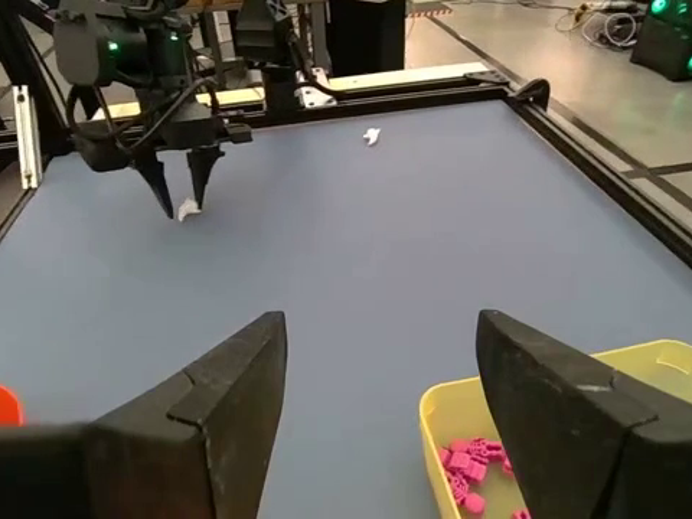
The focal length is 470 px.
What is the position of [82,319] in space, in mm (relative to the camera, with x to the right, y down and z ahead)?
(-251, 57, 442)

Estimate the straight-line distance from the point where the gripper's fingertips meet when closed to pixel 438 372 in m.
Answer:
0.282

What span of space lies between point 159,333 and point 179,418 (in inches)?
15.52

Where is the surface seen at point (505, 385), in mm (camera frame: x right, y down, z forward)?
(31, 25, 93)

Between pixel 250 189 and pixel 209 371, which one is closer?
pixel 209 371

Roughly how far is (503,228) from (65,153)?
65.5 centimetres

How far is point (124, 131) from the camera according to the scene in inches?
18.88

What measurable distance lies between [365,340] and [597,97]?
2923 millimetres

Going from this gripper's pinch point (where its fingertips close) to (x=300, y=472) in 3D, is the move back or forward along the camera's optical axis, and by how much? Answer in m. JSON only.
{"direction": "forward", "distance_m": 0.209}

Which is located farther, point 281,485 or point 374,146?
point 374,146

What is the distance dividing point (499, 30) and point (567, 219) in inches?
152.50

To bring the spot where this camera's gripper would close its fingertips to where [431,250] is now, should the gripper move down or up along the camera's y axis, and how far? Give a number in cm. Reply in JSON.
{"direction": "up", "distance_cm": 2.8}

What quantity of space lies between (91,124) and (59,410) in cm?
28.2

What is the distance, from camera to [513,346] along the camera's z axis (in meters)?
0.089

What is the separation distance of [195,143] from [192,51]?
102 millimetres

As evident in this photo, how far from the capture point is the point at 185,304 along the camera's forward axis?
44.9 centimetres

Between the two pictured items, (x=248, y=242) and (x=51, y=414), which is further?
(x=248, y=242)

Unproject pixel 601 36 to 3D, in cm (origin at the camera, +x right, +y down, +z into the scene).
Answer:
(189.5, -165.0, 347.0)

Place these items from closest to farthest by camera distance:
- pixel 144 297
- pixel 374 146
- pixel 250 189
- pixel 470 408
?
pixel 470 408 → pixel 144 297 → pixel 250 189 → pixel 374 146

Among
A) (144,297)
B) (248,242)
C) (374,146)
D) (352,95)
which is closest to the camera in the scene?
(144,297)

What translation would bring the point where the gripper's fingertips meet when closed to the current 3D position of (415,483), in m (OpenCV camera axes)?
(0.037, 0.129, 0.199)

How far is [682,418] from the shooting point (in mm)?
61

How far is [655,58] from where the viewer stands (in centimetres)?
299.6

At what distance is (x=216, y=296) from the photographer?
455 millimetres

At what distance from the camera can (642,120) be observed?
247.2cm

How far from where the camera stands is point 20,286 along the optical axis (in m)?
0.485

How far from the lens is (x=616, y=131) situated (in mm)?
2391
